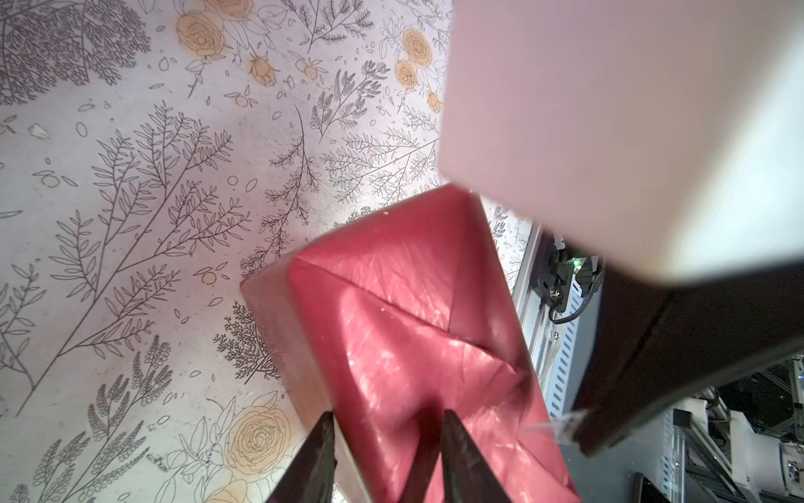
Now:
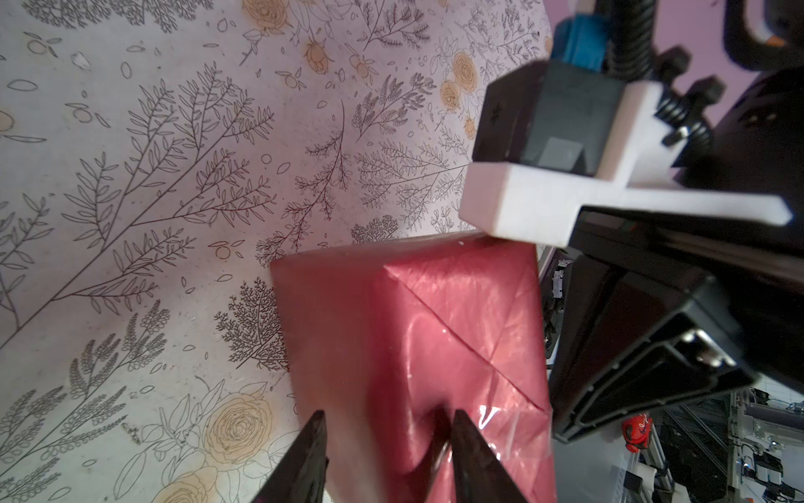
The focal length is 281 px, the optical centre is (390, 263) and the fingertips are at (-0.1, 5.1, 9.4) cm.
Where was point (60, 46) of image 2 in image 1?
[17, 122]
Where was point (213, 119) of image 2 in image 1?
[174, 155]
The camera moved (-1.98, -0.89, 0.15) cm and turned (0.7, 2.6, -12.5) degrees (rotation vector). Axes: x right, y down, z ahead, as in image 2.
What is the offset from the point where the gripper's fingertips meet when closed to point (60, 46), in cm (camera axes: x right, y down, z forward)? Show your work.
Match in image 1: (17, 122)
Lens distortion: small, but non-square pixels can throw off triangulation
Estimated depth ≈ 13.2 cm
Right of the camera ≈ -15.4 cm
Down from the camera ≈ -9.6 cm
From the fingertips = (right, down, depth) - fingertips = (-15.4, -9.6, 13.2) - (-0.1, 5.1, 9.4) = (-15.3, -14.7, 3.8) cm
Would closing now pinch that exact spot? no
